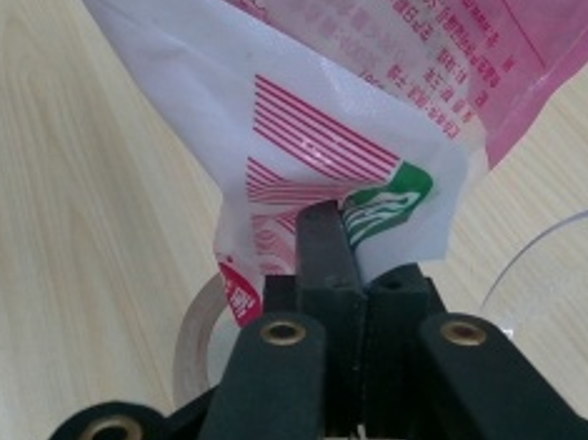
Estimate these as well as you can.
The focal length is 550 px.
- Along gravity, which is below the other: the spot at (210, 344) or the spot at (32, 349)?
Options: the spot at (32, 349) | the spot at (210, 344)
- the spot at (32, 349)
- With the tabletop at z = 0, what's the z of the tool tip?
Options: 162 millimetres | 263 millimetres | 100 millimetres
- 162 millimetres
